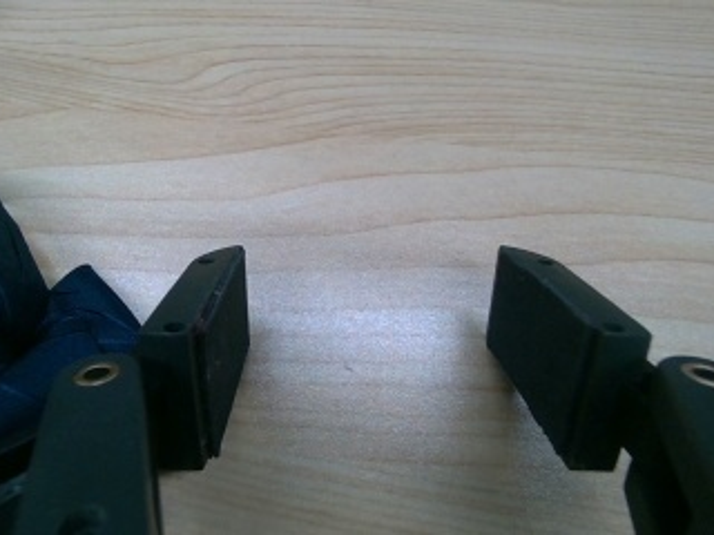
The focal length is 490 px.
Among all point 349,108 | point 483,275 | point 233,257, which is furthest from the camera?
point 349,108

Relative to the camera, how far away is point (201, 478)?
0.094 m

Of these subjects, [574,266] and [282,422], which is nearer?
[282,422]

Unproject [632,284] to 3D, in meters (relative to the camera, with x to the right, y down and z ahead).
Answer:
(0.067, 0.004, 0.122)

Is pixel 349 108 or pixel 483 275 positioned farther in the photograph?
pixel 349 108

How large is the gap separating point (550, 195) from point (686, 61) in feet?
0.262

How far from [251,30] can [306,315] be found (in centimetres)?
10.6

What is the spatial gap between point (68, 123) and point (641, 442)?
0.511 feet

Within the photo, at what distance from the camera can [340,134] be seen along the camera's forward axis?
139mm

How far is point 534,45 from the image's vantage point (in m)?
0.164

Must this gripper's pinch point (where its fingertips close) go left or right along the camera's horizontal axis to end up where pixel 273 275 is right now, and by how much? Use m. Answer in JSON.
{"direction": "left", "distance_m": 0.023}

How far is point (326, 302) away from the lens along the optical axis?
4.49 inches

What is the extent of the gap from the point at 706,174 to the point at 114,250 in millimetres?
161

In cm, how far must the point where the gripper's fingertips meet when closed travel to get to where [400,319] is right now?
0.9

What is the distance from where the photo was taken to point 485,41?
0.536 ft

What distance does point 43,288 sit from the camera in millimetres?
100

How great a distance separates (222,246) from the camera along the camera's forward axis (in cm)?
12.0

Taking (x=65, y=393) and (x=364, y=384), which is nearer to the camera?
(x=65, y=393)

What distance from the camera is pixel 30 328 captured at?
93 mm

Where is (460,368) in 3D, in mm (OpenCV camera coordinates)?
(23, 22, 108)

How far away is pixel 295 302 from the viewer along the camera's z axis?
114mm

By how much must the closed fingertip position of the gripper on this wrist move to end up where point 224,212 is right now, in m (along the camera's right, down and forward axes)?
(-0.037, -0.021, 0.012)

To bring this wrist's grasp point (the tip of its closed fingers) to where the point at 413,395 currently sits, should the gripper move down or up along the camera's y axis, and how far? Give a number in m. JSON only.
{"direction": "down", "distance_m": 0.021}

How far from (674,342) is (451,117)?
0.082 m

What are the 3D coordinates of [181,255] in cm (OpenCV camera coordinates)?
(-4.3, -0.3, 11.7)

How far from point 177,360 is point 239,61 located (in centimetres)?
11.9

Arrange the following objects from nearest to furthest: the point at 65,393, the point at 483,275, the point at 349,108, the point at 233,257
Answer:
the point at 65,393
the point at 233,257
the point at 483,275
the point at 349,108
